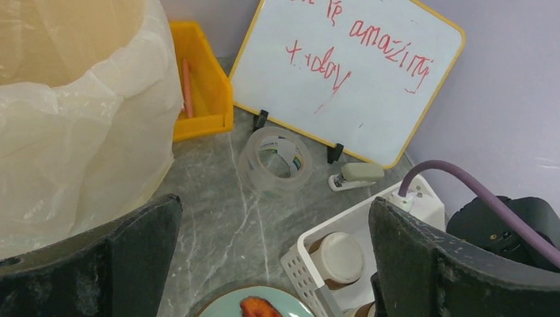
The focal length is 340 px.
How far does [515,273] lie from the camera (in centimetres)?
6.7

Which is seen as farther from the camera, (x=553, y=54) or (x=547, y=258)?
(x=553, y=54)

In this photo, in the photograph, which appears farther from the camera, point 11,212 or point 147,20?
point 147,20

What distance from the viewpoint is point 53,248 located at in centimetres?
8.9

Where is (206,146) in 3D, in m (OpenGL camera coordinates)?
(-0.114, 0.019, -0.535)

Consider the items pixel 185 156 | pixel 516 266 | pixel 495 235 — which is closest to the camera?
pixel 516 266

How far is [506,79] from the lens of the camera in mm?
601

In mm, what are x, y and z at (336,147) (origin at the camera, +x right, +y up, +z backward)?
(101, 19, -611)

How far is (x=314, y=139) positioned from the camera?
61.3 centimetres

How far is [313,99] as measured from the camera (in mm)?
586

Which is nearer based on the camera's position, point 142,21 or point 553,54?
point 142,21

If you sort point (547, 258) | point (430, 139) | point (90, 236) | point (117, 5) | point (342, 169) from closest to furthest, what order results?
1. point (90, 236)
2. point (547, 258)
3. point (117, 5)
4. point (342, 169)
5. point (430, 139)

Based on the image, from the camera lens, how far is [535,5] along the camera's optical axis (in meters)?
0.549

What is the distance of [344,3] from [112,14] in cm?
35.0

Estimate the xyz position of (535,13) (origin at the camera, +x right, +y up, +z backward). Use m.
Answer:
(0.423, 0.240, -0.551)

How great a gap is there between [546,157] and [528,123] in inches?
2.58

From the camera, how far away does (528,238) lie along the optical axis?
0.215m

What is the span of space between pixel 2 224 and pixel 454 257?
0.278 meters

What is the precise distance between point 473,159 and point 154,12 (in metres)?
0.642

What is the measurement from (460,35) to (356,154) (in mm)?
271

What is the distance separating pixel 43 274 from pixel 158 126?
0.275 m

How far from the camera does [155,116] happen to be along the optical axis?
311mm

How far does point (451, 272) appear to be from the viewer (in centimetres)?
7.3
